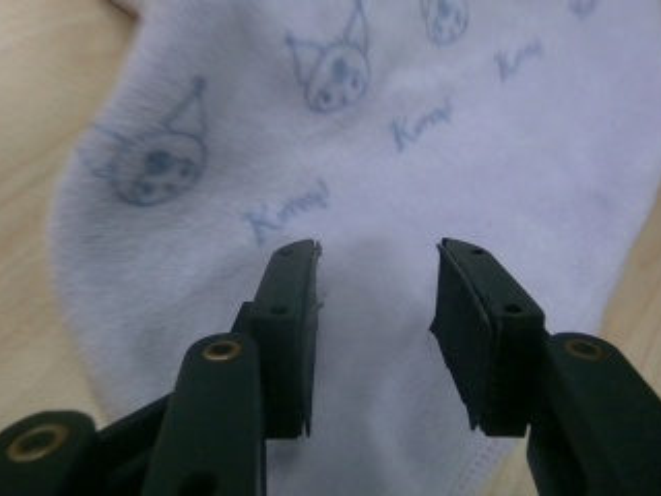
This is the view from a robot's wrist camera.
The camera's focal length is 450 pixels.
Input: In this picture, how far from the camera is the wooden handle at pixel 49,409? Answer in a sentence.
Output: I can't find the wooden handle in this picture.
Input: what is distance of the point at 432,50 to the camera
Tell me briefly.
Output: About 167 mm from the camera.
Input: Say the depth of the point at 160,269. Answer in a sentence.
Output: The camera is 99 mm from the point at 160,269.
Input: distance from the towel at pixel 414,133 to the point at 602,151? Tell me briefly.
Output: Looks like 87 mm.
